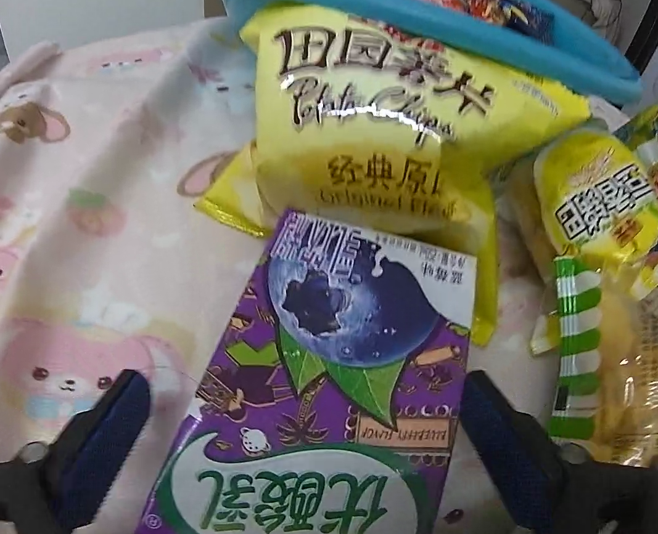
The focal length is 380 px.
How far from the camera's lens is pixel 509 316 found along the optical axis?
0.161 m

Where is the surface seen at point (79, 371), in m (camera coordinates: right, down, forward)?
(-0.092, 0.039, 0.114)

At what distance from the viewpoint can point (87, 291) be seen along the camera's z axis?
132 millimetres

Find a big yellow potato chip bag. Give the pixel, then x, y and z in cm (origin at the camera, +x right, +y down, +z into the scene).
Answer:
[366,126], at (1.1, -3.8, 9.8)

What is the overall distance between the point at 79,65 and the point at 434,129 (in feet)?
0.999

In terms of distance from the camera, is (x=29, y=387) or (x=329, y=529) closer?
(x=329, y=529)

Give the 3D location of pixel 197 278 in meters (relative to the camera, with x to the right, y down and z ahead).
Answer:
(-0.053, 0.005, 0.146)

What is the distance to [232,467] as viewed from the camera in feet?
0.246

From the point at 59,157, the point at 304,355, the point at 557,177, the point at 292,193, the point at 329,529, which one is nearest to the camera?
the point at 329,529

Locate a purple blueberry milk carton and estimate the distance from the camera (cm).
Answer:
[304,441], 8.1 cm

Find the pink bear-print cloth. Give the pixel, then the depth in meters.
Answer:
[15,280], 0.109 meters

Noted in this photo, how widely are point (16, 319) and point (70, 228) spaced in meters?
0.048

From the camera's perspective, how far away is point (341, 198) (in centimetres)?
11.1

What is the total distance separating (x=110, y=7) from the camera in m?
1.104

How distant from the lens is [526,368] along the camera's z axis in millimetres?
147

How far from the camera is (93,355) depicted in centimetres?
11.9

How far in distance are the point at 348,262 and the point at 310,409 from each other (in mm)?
43

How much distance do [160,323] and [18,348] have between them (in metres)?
0.060

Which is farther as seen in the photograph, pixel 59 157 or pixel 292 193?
pixel 59 157

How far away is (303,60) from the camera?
0.105 m
